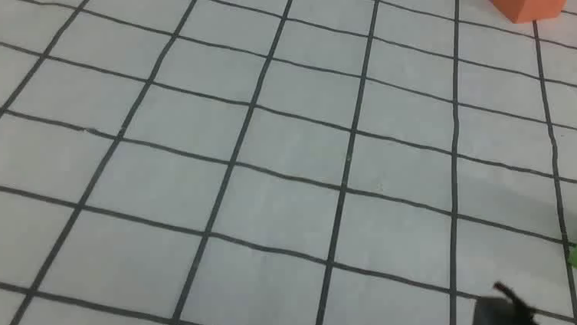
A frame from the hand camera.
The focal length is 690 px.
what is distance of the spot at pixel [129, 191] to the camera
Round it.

around 27 cm

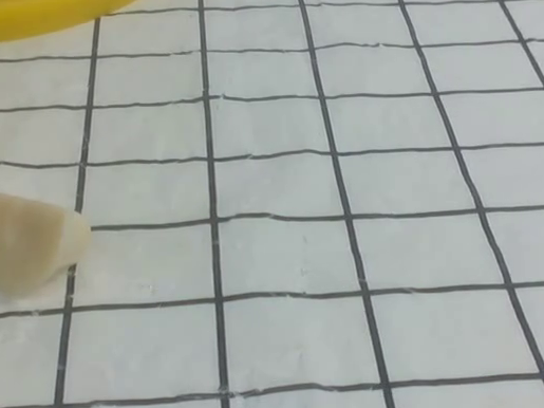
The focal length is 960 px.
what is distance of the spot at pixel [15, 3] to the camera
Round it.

around 43 cm

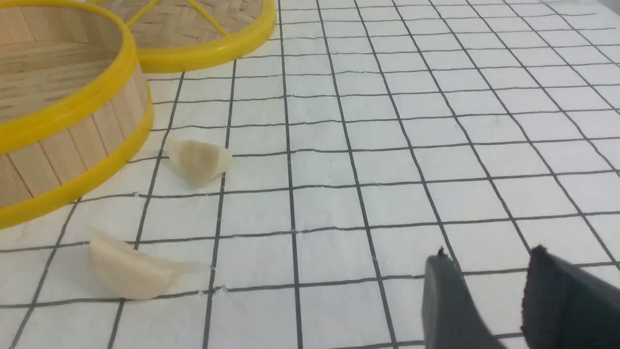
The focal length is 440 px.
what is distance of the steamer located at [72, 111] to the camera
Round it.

around 28 cm

